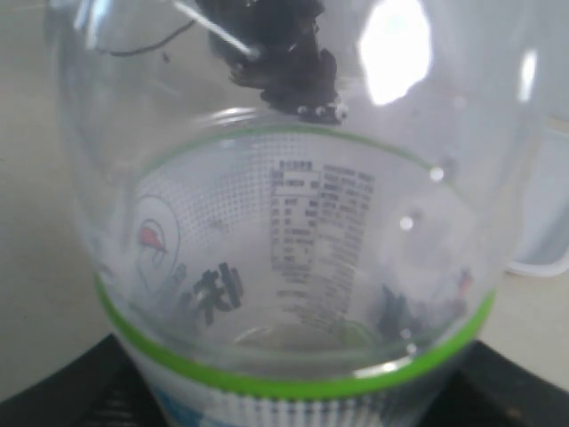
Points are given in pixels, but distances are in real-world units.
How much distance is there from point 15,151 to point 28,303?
0.560 ft

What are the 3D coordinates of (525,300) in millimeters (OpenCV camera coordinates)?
(125, 54, 229)

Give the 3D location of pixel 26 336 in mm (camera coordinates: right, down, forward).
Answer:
(-125, 68, 215)

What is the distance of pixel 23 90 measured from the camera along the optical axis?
442 mm

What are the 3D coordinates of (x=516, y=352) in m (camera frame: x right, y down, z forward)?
(0.108, 0.072, 0.204)

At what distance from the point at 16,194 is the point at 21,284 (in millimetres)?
91

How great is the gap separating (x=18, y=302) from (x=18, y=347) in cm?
3.0

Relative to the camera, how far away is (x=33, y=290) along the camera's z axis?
9.38 inches

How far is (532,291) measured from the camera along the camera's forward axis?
0.233 meters

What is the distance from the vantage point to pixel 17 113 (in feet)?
1.328

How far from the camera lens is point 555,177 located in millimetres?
315

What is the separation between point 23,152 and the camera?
0.350 meters

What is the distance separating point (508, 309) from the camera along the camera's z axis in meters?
0.224

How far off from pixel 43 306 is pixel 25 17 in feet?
1.608

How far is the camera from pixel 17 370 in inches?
7.90

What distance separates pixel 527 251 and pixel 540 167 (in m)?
0.097

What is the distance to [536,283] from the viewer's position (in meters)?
0.238
